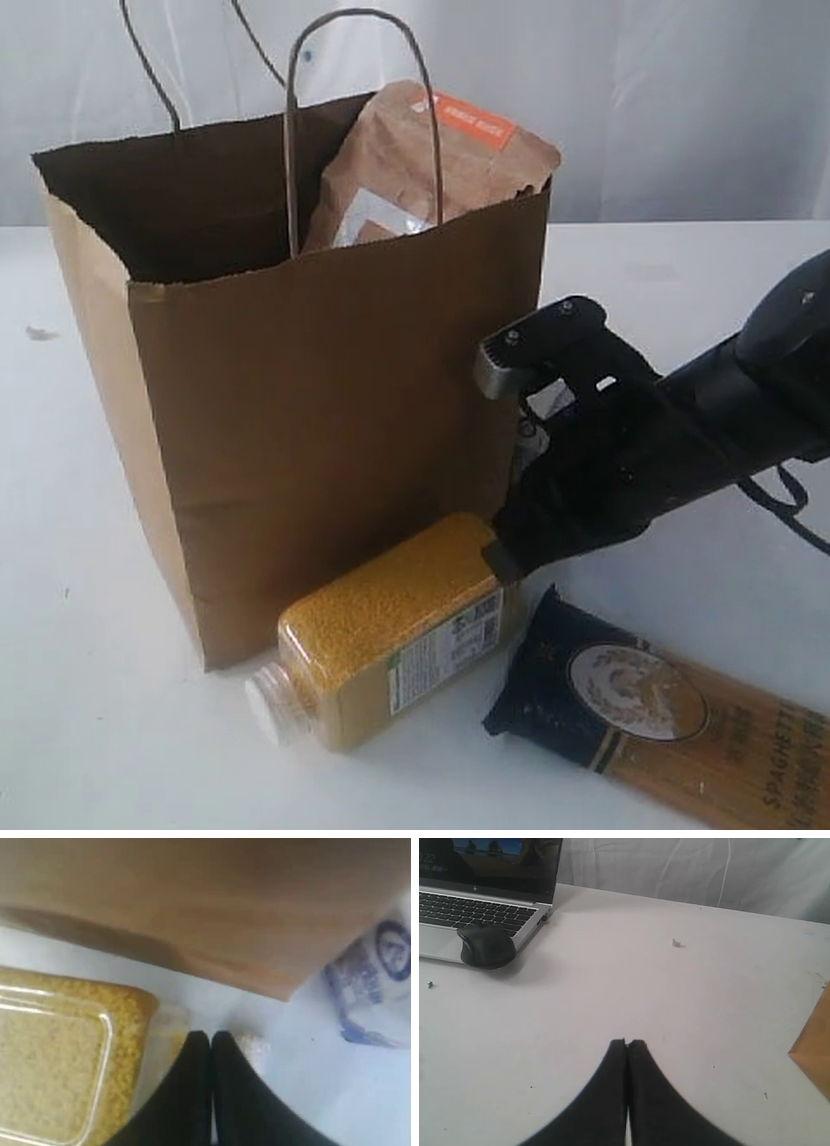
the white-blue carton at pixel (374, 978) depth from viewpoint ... 100 millimeters
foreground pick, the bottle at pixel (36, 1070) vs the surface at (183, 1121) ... The surface at (183, 1121)
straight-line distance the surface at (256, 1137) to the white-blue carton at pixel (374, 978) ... 53 millimeters
